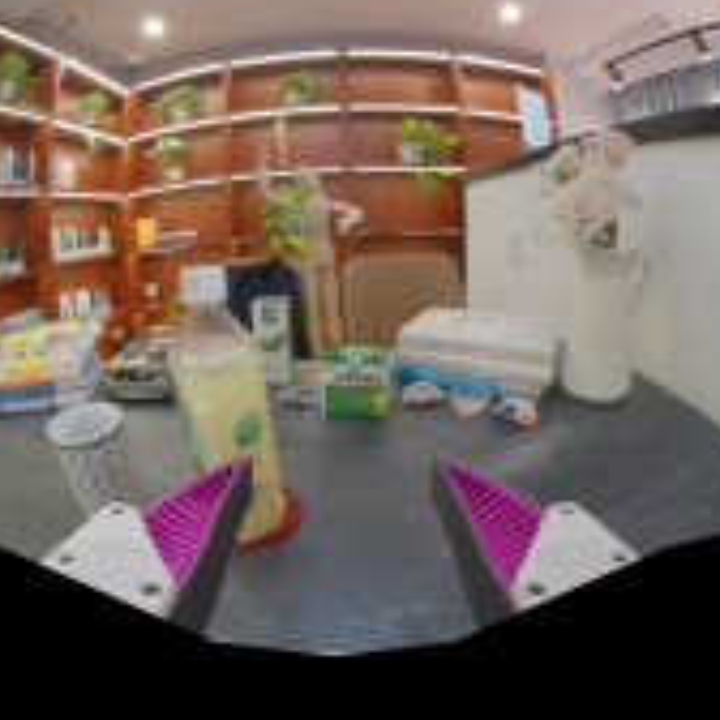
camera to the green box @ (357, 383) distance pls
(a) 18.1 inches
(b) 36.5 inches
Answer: a
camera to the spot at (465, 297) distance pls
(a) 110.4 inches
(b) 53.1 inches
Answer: b
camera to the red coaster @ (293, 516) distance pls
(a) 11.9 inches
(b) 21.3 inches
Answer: a
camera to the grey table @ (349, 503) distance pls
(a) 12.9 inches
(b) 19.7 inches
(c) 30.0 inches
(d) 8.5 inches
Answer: a
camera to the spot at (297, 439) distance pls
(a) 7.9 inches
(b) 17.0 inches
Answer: b
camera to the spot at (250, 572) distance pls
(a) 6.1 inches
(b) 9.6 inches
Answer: b
